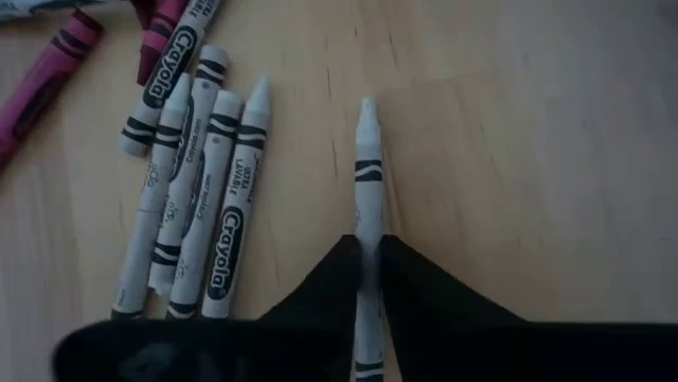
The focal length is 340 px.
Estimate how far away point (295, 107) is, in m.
0.108
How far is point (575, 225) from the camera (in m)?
0.102
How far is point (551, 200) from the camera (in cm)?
10.2
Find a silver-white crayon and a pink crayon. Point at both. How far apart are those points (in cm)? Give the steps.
Silver-white crayon: at (213, 63), depth ≈ 10.6 cm
Pink crayon: at (74, 41), depth ≈ 11.1 cm
Difference across the image ≈ 4.8 cm
Depth difference = 11.1 − 10.6 = 0.5 cm
Distance = √(difference across the image² + depth difference²) = √(4.8² + 0.5²) = 4.8 cm
